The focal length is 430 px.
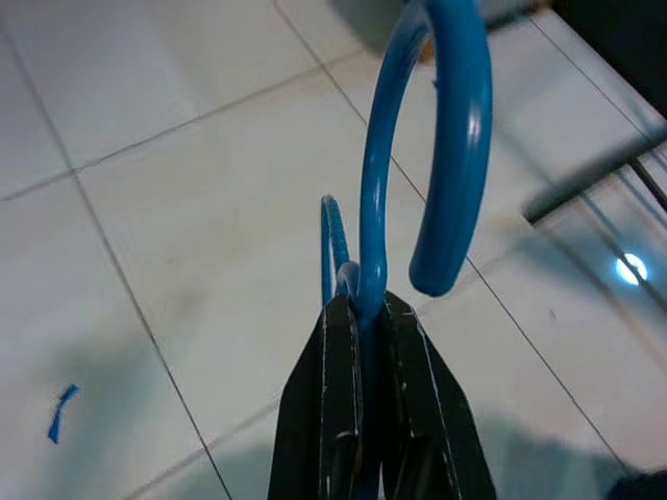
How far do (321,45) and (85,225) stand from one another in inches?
23.22

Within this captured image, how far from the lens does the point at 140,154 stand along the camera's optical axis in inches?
29.63

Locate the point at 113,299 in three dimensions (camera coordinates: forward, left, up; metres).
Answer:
(0.628, 0.338, -0.075)

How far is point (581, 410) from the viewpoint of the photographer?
0.659 meters

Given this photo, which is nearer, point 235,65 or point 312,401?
point 312,401

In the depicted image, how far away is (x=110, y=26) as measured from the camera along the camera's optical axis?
849mm

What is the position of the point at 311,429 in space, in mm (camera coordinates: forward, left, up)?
(66, 4, -28)

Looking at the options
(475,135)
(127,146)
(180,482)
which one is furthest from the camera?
(127,146)

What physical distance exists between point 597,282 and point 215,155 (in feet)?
2.418

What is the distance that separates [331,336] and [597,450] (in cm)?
74.3

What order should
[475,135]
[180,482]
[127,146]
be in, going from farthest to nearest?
[127,146] > [180,482] > [475,135]

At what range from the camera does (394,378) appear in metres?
0.074

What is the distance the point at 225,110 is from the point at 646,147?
0.877 m

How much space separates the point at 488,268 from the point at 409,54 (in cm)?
70.0

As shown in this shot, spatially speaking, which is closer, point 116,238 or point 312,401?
point 312,401

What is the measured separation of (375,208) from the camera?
94 mm

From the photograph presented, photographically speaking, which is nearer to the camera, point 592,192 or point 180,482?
point 180,482

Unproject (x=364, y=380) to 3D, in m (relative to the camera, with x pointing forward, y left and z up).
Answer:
(0.081, -0.005, -0.025)

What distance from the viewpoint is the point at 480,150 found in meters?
0.063

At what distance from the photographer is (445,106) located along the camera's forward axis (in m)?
0.065

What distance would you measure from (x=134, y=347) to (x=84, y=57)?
594mm

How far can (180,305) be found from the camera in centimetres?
64.1

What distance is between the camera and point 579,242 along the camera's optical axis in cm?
78.9
